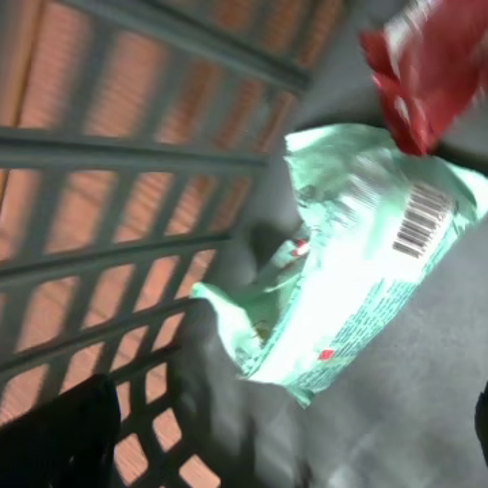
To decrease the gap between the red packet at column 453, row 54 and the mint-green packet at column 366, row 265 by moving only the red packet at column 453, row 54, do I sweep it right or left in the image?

Left.

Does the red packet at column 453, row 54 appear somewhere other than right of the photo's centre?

No.

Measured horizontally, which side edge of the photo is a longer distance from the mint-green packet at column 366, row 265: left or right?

Left.

